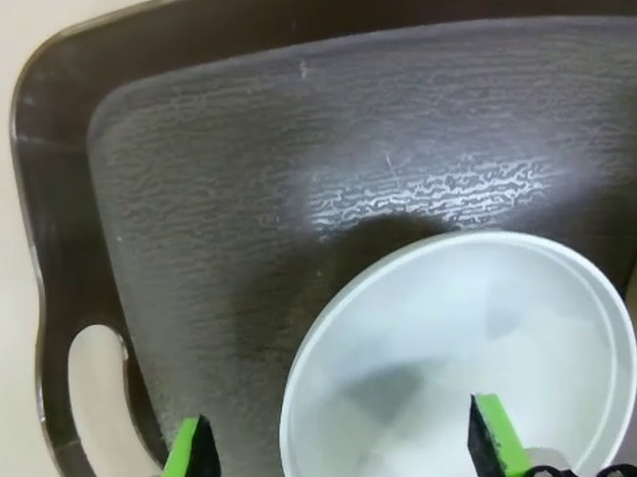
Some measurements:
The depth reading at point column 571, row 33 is 186 mm.
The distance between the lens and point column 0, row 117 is 147 mm.
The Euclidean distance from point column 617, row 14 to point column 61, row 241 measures 264 mm.
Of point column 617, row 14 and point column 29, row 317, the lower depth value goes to point column 29, row 317.
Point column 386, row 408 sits 177 mm from the camera.
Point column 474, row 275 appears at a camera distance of 163 mm.
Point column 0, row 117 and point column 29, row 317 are 75 mm apart.
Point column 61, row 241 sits 164 mm from the camera.
